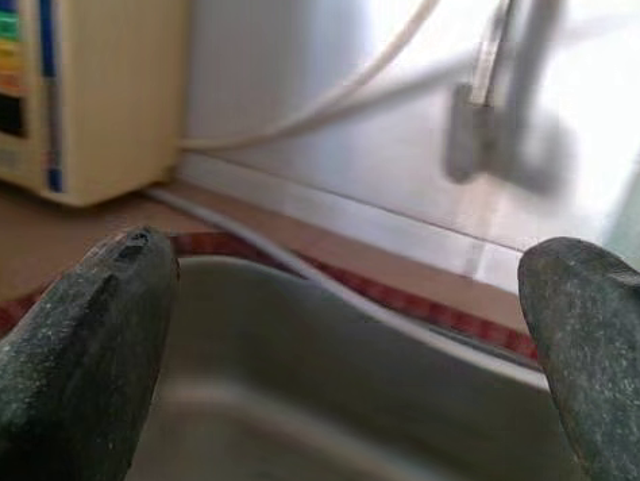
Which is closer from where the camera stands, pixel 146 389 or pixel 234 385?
pixel 146 389

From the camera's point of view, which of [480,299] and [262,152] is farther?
[262,152]

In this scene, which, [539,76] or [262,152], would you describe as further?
[262,152]

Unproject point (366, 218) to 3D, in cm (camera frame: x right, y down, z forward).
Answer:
(4.2, -2.1, 49.3)

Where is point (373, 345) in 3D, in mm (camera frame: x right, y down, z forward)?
(41, 79, 417)

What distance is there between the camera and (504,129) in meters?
0.421

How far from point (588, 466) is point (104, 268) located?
0.245 feet

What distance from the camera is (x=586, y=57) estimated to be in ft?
1.280

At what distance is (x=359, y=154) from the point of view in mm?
479

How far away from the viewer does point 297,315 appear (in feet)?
1.442

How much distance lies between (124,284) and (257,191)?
458 millimetres

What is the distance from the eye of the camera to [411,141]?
17.99 inches

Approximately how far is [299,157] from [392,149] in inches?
3.50

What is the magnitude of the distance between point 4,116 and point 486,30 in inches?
14.62

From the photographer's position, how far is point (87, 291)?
7.1 centimetres

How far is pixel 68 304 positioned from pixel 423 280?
0.405 meters

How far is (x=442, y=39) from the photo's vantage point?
1.386 feet

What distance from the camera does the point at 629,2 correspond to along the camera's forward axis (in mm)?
371

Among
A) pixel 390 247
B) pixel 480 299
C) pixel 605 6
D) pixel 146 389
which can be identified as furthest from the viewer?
pixel 390 247

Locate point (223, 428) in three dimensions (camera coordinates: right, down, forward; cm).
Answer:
(-8.3, 16.1, 46.5)

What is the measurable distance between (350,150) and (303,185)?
0.192 feet

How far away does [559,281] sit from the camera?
3.49 inches

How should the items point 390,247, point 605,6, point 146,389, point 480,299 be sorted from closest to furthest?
point 146,389, point 605,6, point 480,299, point 390,247
